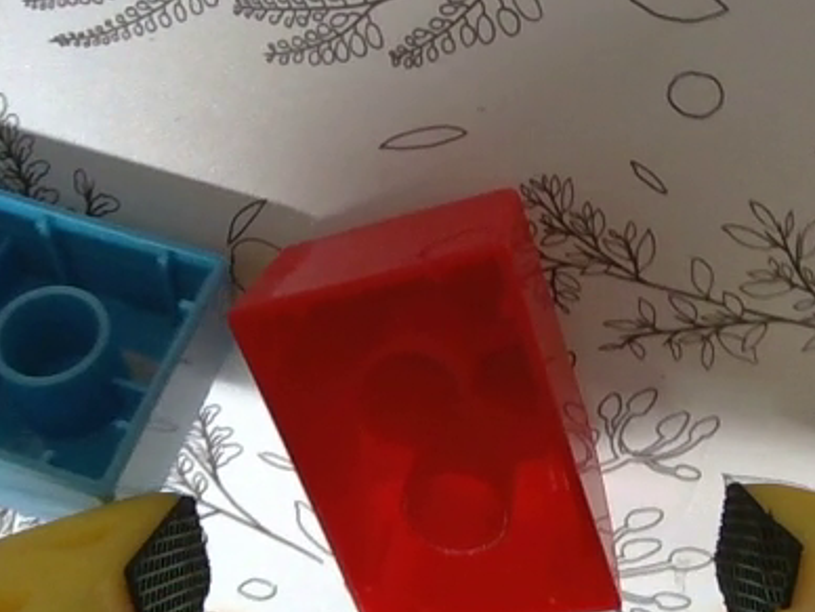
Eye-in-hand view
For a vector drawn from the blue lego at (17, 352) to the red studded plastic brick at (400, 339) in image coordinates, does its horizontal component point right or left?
right
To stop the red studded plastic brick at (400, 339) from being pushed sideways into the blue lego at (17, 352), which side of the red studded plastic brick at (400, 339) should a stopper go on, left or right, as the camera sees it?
left
